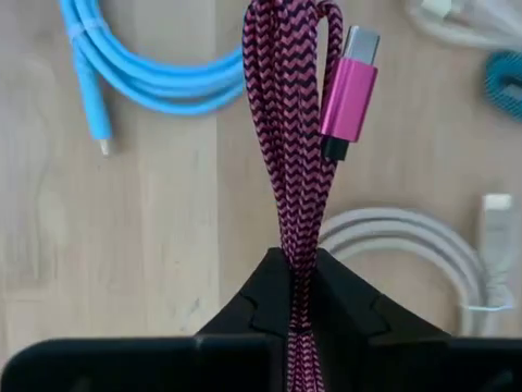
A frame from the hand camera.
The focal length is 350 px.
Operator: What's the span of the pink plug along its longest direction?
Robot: 1.2 inches
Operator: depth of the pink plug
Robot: 3.3 inches
